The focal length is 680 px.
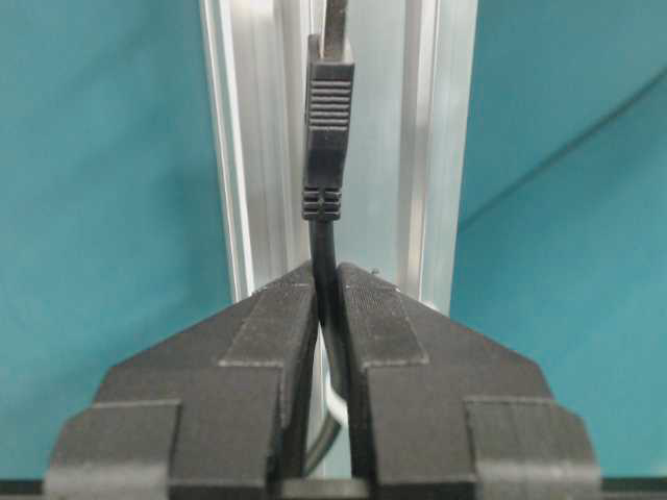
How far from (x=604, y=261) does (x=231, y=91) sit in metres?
0.162

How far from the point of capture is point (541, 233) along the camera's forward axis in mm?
239

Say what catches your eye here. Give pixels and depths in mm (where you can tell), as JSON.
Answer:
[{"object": "thin black USB cable", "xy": [325, 245]}, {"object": "silver rail", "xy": [266, 156], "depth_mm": 173}]

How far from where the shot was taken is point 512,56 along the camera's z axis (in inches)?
7.82

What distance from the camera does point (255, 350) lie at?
9.9cm

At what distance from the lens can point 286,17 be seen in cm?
15.6

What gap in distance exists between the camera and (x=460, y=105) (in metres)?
0.182

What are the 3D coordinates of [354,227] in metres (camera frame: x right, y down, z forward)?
(0.007, -0.009, 0.191)

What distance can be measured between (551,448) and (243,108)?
116 mm

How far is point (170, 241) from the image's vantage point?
19.4 centimetres

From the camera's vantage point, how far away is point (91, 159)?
17.5cm

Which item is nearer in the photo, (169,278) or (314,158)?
(314,158)

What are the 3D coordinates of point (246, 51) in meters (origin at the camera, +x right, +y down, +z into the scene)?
(-0.020, -0.049, 0.160)

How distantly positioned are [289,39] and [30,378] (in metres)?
0.126

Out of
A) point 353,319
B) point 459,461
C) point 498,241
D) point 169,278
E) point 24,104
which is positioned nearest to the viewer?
point 459,461

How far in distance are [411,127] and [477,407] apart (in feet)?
0.371

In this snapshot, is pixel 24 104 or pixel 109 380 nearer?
pixel 109 380

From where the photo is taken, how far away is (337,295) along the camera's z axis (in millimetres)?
139
